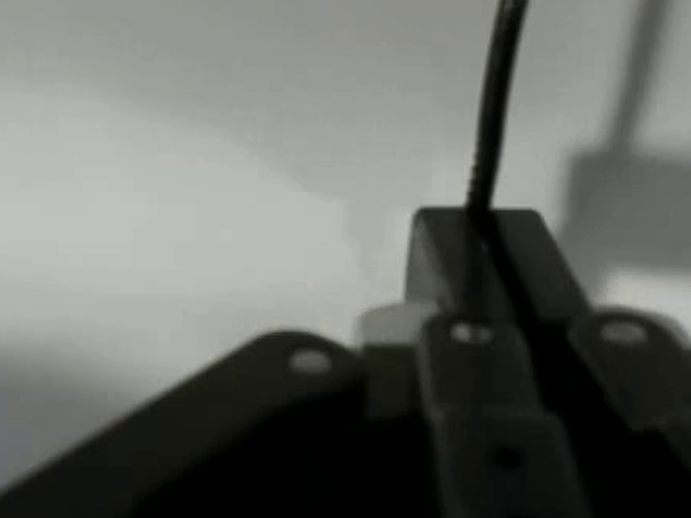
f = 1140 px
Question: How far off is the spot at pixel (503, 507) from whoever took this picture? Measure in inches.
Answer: It's 3.7 in away.

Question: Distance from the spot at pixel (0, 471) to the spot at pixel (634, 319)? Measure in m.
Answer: 0.168 m or so.

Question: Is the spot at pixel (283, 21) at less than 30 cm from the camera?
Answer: Yes

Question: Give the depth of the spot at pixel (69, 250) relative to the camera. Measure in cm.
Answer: It's roughly 22.3 cm from the lens.

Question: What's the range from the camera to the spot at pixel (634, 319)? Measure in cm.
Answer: The depth is 13.3 cm.

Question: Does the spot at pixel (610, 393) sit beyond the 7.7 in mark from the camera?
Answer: No

